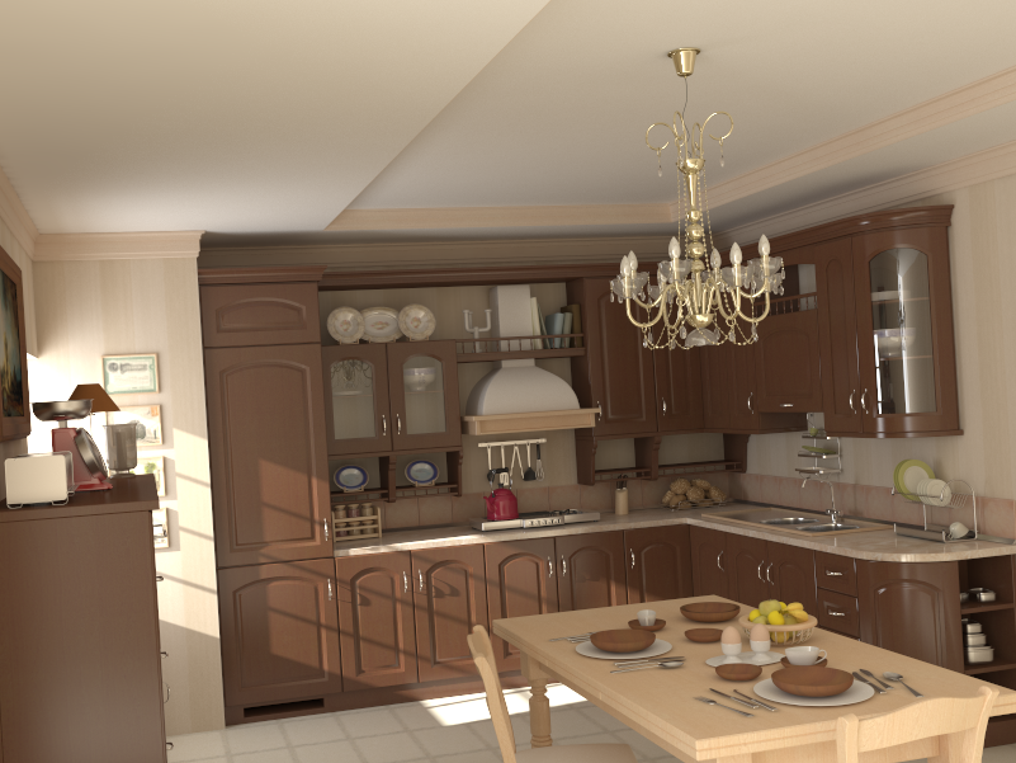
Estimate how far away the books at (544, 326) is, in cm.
663.8
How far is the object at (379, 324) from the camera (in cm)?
638.0
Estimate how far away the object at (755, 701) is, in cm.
289.1
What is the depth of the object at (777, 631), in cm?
351.9
